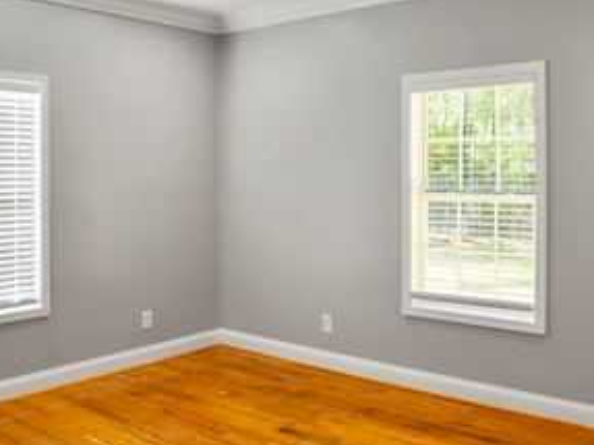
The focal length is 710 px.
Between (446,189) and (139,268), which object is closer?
(446,189)

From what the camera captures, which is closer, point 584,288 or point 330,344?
point 584,288

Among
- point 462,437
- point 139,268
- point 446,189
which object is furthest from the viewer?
point 139,268

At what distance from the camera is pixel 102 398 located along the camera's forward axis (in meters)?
4.72

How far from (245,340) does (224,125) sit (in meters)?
1.76

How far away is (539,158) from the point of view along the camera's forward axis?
407cm

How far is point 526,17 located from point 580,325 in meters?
1.83

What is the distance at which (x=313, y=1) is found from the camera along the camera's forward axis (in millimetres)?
5089

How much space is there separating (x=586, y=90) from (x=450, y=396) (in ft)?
6.79

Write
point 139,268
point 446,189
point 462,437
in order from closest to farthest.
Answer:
point 462,437 < point 446,189 < point 139,268

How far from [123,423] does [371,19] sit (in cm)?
303

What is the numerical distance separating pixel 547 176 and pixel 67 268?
10.6 ft

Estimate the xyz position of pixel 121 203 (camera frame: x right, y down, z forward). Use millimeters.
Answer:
(-1275, -146, 5301)

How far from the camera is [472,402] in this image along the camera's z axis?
442 cm

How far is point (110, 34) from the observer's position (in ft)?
16.9

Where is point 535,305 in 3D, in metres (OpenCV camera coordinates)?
(1.41, 0.48, 4.14)

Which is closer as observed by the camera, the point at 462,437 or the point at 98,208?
the point at 462,437

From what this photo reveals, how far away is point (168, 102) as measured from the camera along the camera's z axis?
5.56 metres

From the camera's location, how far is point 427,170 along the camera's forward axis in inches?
184

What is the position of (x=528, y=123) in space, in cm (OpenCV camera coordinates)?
(139, -60, 415)

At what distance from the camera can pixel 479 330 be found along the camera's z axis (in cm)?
441

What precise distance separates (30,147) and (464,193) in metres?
2.86

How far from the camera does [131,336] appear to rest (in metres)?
5.41
